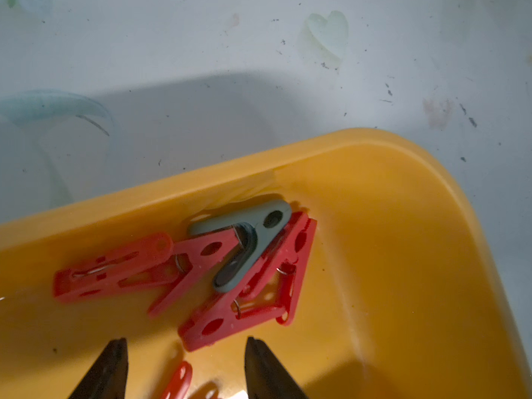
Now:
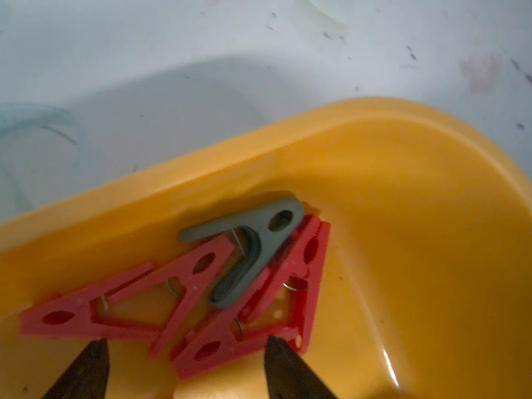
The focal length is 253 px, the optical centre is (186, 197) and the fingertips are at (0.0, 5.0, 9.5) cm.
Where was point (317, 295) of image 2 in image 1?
[302, 279]
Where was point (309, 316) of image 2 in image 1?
[295, 297]
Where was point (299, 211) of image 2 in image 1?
[288, 211]
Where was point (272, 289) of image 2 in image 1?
[269, 274]
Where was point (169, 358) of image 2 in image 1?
[180, 331]
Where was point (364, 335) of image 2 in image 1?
[338, 316]
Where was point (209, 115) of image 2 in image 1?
[224, 123]
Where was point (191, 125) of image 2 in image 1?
[210, 130]
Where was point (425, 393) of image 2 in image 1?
[381, 362]
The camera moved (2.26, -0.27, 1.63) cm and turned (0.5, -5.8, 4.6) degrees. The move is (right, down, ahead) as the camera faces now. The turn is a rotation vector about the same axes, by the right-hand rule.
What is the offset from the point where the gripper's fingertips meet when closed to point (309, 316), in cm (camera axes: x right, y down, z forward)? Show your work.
Same point in image 1: (295, 297)
Lens distortion: small
With the camera's turn undone = (295, 297) rotated by (-0.5, 5.8, -4.6) degrees = (336, 294)
Parallax in x = 336 − 309 = 27 px
Pixels from centre = 336 − 186 = 150 px
Depth = (focal length × move right − pixels from centre × move ahead) ÷ parallax = (253 × 2.26 − 150 × 1.63) ÷ 27 = (571.78 − 244.5) ÷ 27 = 327.28 ÷ 27 = 12.1 cm
Right of the camera ≈ 5.9 cm
Down from the camera ≈ 5.4 cm
Offset = (right, down, depth) − fingertips = (5.9, 5.4, 12.1) − (0.0, 5.0, 9.5) = (5.9, 0.4, 2.6) cm
Would closing now pinch that exact spot? no
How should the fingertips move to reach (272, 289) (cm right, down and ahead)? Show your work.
Same point in image 1: (269, 274)
Lens distortion: small
With the camera's turn undone = (269, 274) rotated by (-0.5, 5.8, -4.6) degrees = (305, 271)
Parallax in x = 305 − 272 = 33 px
Pixels from centre = 305 − 186 = 119 px
Depth = (focal length × move right − pixels from centre × move ahead) ÷ parallax = (253 × 2.26 − 119 × 1.63) ÷ 33 = (571.78 − 193.97) ÷ 33 = 377.81 ÷ 33 = 11.4 cm
Right of the camera ≈ 3.9 cm
Down from the camera ≈ 3.9 cm
Offset = (right, down, depth) − fingertips = (3.9, 3.9, 11.4) − (0.0, 5.0, 9.5) = (3.9, -1.1, 1.9) cm
Would closing now pinch that exact spot? no
